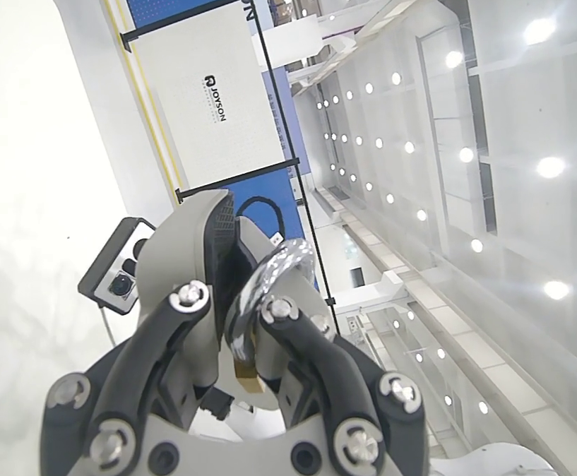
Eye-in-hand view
The point at column 188, row 77 or the point at column 352, row 78, which one's closer? Answer in a sentence.
Answer:
The point at column 188, row 77 is closer.
Looking at this photo, what's the depth of the point at column 221, row 150? Tell me briefly.
Answer:
About 306 cm.
Please tell me the depth of the point at column 547, row 282 as seen from the camera. Answer in a sentence.
Answer:
It's about 641 cm away.
depth from camera for the point at column 376, row 162
Tell me briefly.
Answer:
1033 cm or so.
Taking depth into account, what's the distance between the point at column 366, row 236 and the point at column 352, row 78? Answer in a sentence.
Answer:
My estimate is 465 cm.
I want to know how far the point at column 366, row 236 is from the camera. Tell me briefly.
Answer:
About 1052 cm from the camera.
How far away does the point at column 239, row 194 sit from the point where this was shot? Tell me briefly.
Answer:
316 cm, roughly.
Between the point at column 239, row 194 and the point at column 547, row 282, what's the distance? Tell me briefly.
Answer:
Straight line: 612 cm.
